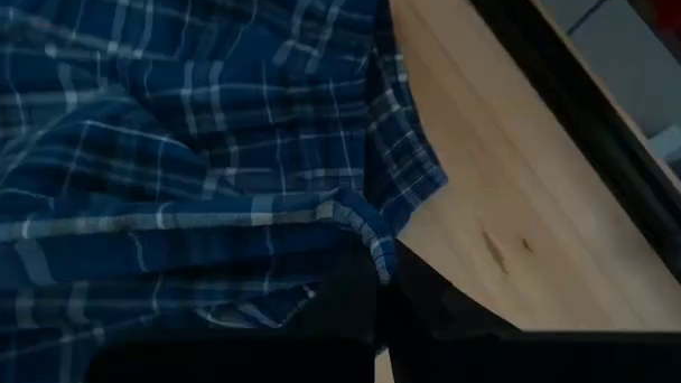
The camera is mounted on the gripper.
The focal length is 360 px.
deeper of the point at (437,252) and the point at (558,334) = point at (437,252)
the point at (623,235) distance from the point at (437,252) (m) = 0.115
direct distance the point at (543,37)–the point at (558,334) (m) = 0.248
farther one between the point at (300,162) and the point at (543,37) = point at (543,37)
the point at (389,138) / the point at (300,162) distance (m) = 0.052
